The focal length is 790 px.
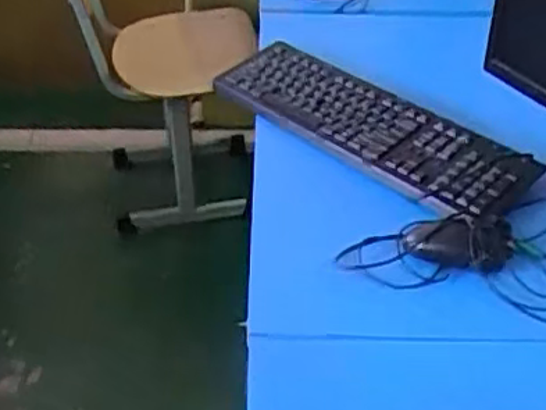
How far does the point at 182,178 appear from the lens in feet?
6.883

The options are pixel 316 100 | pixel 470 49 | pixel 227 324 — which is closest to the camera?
pixel 316 100

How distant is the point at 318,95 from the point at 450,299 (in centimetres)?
36.9

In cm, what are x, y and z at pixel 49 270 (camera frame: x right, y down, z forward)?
(-61.6, 18.0, 215.0)

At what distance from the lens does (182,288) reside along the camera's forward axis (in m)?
2.095

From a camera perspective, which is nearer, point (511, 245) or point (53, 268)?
point (511, 245)

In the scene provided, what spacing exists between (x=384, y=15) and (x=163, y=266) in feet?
3.440

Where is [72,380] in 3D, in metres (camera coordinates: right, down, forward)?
(-0.532, 0.466, 2.080)

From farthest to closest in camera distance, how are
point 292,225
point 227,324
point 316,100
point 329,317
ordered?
point 227,324, point 316,100, point 292,225, point 329,317

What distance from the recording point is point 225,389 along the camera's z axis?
2.033 m

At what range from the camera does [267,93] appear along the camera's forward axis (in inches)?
42.93

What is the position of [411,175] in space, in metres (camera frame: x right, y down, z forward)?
(0.168, -0.035, 0.962)

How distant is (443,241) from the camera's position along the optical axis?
2.857 feet

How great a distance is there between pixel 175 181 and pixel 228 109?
0.806 ft

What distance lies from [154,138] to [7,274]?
0.546 meters

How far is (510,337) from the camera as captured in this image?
2.649ft

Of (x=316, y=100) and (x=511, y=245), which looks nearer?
(x=511, y=245)

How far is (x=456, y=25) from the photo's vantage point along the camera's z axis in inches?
50.14

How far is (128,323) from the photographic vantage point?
212.4 centimetres

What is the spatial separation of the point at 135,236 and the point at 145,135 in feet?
0.917

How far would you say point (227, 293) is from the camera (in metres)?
2.044

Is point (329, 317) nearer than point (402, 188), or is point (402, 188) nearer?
point (329, 317)

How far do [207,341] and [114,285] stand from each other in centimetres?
30.9
